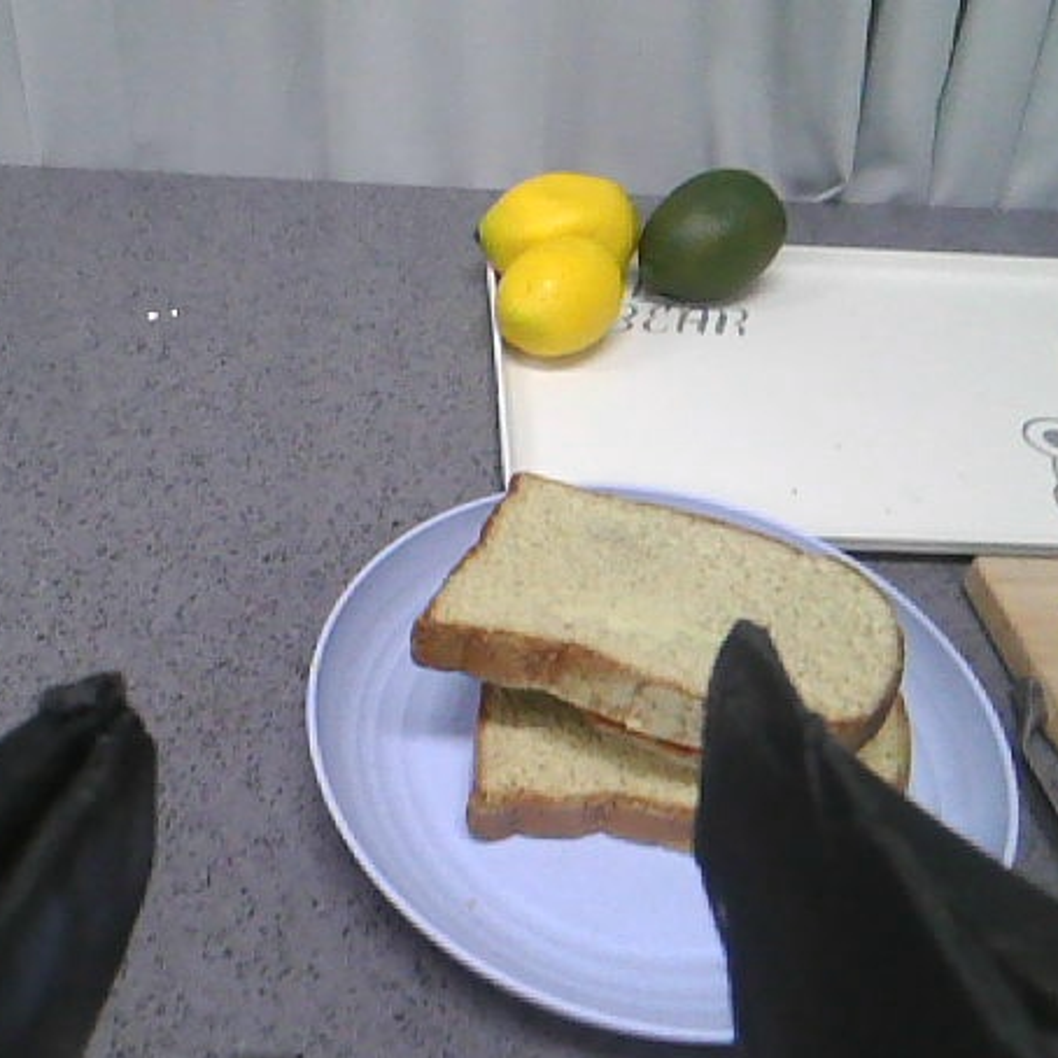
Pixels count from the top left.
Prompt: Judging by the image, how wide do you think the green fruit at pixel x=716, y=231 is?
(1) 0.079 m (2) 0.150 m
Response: (1)

